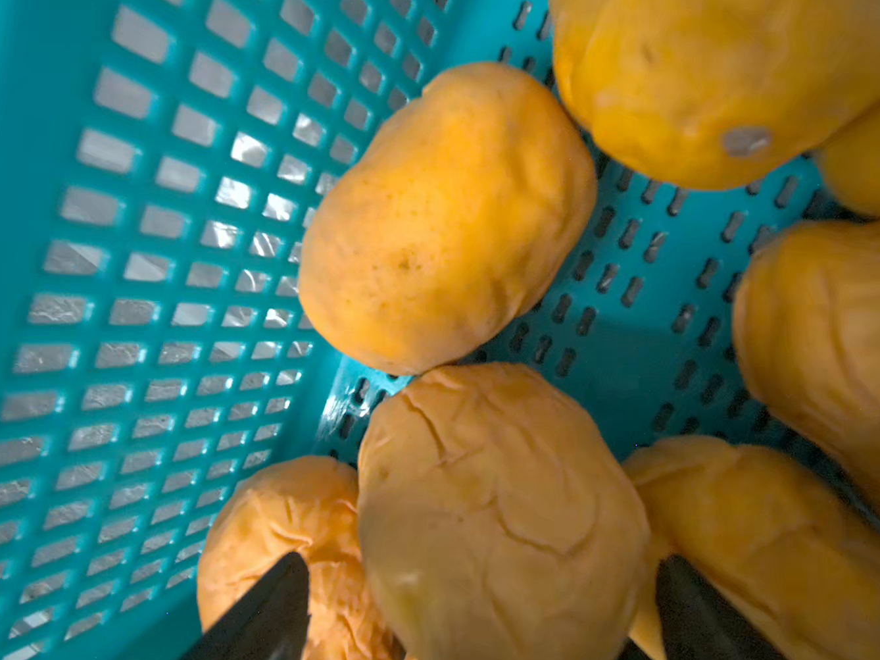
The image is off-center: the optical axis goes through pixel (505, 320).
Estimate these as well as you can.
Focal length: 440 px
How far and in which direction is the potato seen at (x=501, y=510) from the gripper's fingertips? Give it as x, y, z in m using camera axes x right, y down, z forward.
(0.002, -0.016, -0.008)
